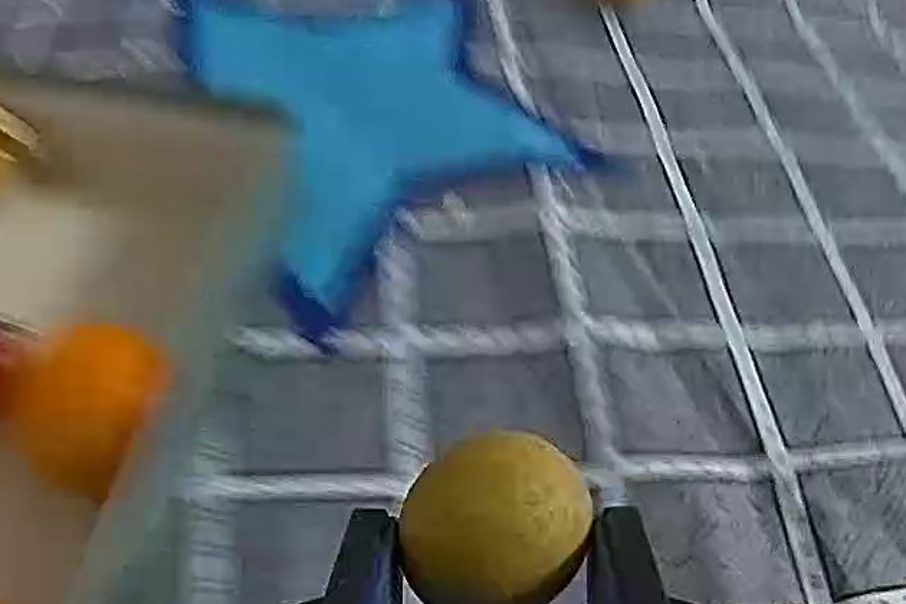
how wide would u say the round yellow-green fruit at 499,512 is
A rough figure will do.

about 3 centimetres

Please tell me the depth of the round yellow-green fruit at 499,512 as seen from the camera. A rough figure will do.

about 11 centimetres

